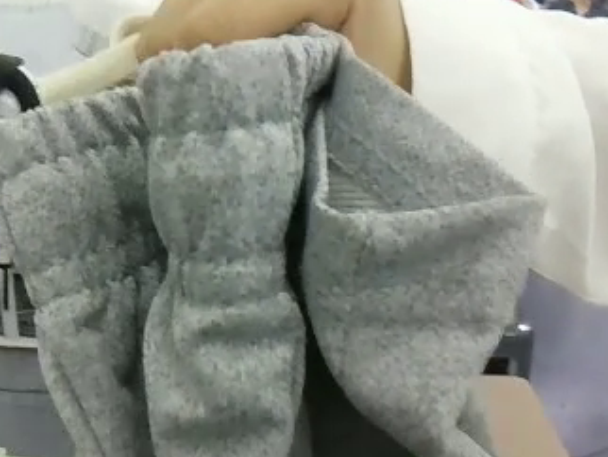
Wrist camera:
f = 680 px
1. Estimate the true distance between the surface at (607, 318) and the surface at (350, 97). Use feet. Format: JSON
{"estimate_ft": 11.3}
2. Estimate the true distance between the surface at (437, 308) and the surface at (510, 354). Use feet. Format: JSON
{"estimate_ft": 7.1}
3. Estimate the true distance between the surface at (363, 367) and the surface at (548, 401). Use feet. Format: JSON
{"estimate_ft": 8.7}
4. Estimate how far from the lens the surface at (350, 97) is. Use feet. Format: JSON
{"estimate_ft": 0.4}
5. For this photo, is the surface at (548, 401) or the surface at (363, 367) closer to the camera? Format: JSON
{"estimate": "surface at (363, 367)"}
6. Find the depth of the surface at (437, 308). Use feet. Format: JSON
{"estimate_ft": 0.4}
7. which is nearer, the surface at (607, 318) or the surface at (510, 354)
Format: JSON
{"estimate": "surface at (510, 354)"}
